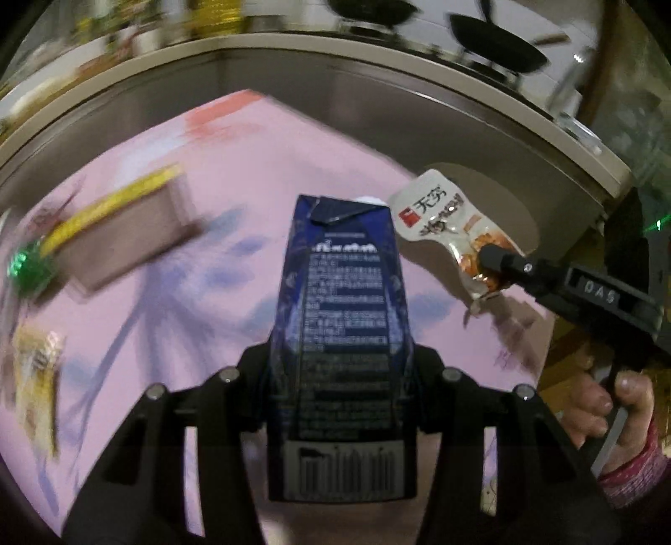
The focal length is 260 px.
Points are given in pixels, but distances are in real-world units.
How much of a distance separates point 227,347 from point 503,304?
243 mm

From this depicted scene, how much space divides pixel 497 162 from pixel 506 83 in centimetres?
38.6

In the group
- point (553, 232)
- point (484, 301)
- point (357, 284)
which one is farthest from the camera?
point (553, 232)

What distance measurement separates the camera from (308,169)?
264 millimetres

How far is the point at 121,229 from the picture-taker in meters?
0.132

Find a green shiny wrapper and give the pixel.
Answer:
(29, 268)

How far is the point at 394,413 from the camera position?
7.2cm

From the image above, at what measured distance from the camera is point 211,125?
306 mm

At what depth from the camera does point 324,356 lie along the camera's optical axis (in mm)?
83

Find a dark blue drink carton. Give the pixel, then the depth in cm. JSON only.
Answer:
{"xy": [341, 293], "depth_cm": 9.7}

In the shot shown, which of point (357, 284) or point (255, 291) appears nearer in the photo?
point (357, 284)

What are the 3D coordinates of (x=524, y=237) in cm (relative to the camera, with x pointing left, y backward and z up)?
(-30.3, -33.9, 4.5)

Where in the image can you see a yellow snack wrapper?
(37, 372)

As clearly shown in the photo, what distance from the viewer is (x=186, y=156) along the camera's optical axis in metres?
0.258

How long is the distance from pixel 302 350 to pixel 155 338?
0.128 metres

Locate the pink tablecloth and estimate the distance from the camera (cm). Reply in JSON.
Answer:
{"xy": [260, 176], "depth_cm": 24.8}

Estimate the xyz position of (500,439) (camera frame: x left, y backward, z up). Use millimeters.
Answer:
(-55, -60, -59)

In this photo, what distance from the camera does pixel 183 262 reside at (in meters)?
0.178

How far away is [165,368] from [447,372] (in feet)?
0.531

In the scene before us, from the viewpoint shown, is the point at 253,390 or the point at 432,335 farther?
the point at 432,335

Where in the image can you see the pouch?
(440,214)

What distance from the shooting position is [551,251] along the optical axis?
1.629 feet
